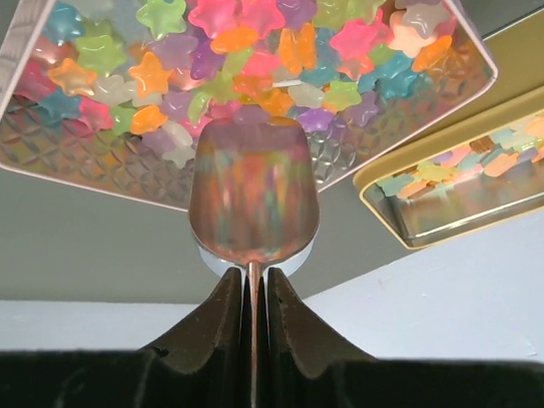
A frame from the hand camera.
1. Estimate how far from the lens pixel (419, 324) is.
The depth of pixel (419, 324) is 57.9 centimeters.
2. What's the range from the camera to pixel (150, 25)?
The distance from the camera to pixel (150, 25) is 17.2 centimeters.
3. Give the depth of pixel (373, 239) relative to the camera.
Looking through the camera, pixel (373, 239) is about 51.0 centimeters away.
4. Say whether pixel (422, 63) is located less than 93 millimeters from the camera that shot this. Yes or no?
no
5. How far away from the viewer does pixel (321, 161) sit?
Pixel (321, 161) has a depth from the camera of 24.7 centimeters.
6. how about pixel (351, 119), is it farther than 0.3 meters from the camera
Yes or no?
no
